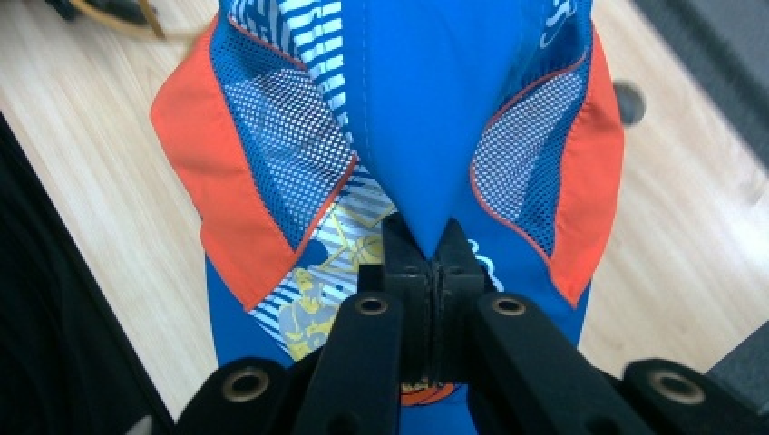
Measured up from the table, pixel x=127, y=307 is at 0 mm.
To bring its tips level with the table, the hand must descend 244 mm.
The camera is 354 mm above the table.
